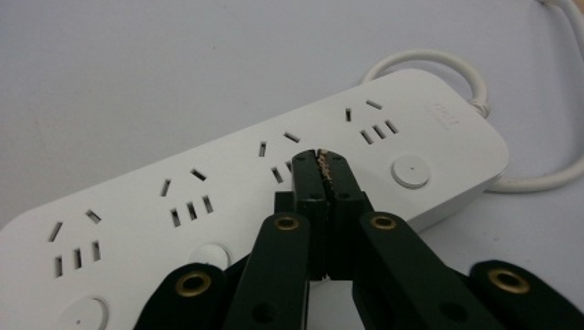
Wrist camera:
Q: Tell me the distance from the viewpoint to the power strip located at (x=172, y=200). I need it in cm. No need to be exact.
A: ~11 cm
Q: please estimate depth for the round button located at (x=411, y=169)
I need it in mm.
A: ~118 mm
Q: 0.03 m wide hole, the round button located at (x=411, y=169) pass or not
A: Yes
